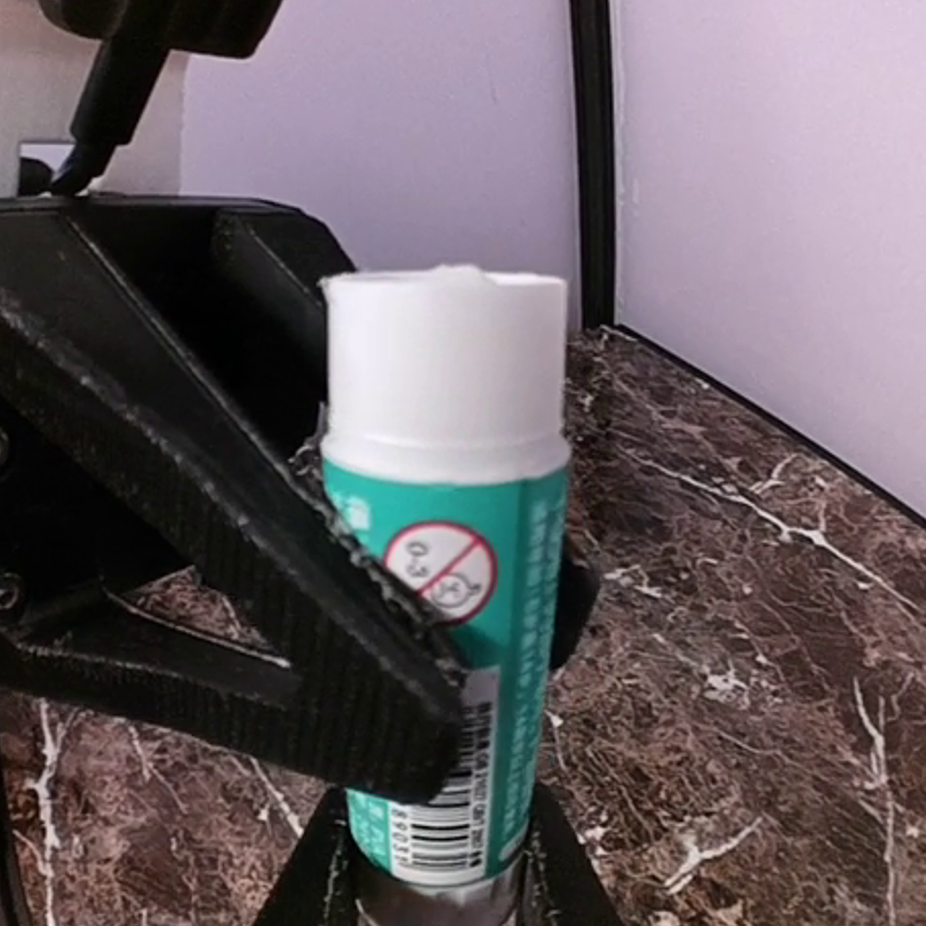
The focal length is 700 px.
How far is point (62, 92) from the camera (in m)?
0.091
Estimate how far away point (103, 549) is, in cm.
8.9
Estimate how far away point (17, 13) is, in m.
0.077
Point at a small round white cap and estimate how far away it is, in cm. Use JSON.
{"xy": [445, 355], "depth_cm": 5.6}
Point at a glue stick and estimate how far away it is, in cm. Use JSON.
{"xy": [445, 453], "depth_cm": 5.8}
